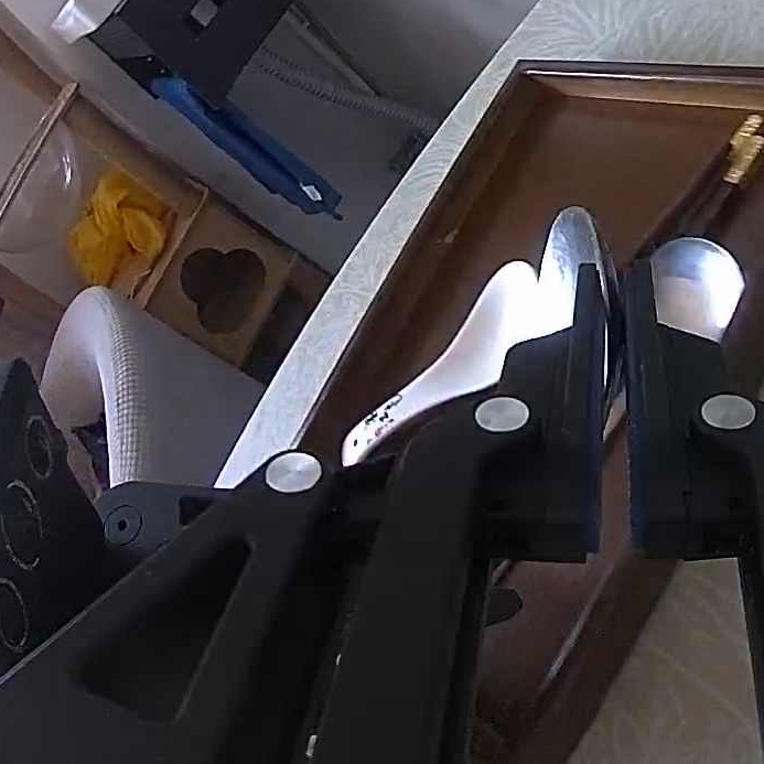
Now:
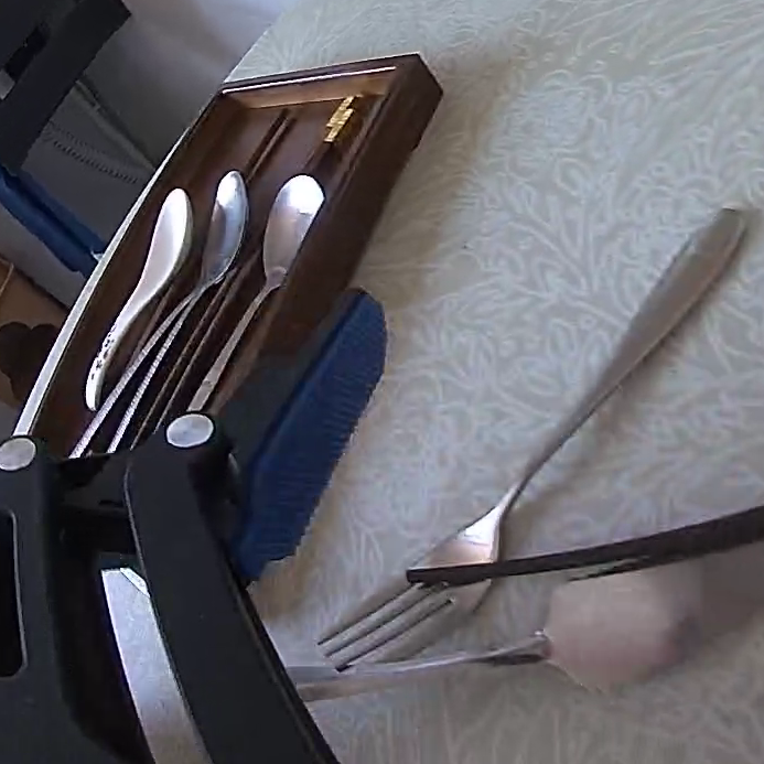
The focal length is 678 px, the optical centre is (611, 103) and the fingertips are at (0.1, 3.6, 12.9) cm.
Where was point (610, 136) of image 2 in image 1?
out of view
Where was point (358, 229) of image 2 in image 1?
out of view
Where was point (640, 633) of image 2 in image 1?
out of view
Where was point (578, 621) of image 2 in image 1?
out of view
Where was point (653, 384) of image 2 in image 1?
out of view
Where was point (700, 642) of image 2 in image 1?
out of view
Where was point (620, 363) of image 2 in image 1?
out of view
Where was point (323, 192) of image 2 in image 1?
[737, 261]
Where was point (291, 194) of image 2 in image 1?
[691, 261]
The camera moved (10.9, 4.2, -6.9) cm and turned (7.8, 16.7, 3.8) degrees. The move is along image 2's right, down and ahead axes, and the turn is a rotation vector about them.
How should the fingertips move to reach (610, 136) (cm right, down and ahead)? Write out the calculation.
Same point in image 1: out of view, so can't triangulate
Estimated depth: about 27.7 cm
Right of the camera = (x - centre x) * depth / focal length = (610 - 611) * 27.7 / 678 = 0.0 cm
Down from the camera = (y - centre y) * depth / focal length = (136 - 103) * 27.7 / 678 = 1.3 cm
From the fingertips = (right, down, depth) - fingertips = (0.0, 1.3, 27.7) - (0.1, 3.6, 12.9) = (-0.1, -2.3, 14.8) cm
Would closing now pinch that exact spot? no
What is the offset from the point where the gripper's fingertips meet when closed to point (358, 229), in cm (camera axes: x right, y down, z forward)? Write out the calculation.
Same point in image 1: out of view, so can't triangulate
Estimated depth: about 27.7 cm
Right of the camera: about -11.0 cm
Down from the camera: about 5.5 cm
From the fingertips = (right, down, depth) - fingertips = (-11.0, 5.5, 27.7) - (0.1, 3.6, 12.9) = (-11.1, 1.9, 14.8) cm
Would closing now pinch that exact spot? no
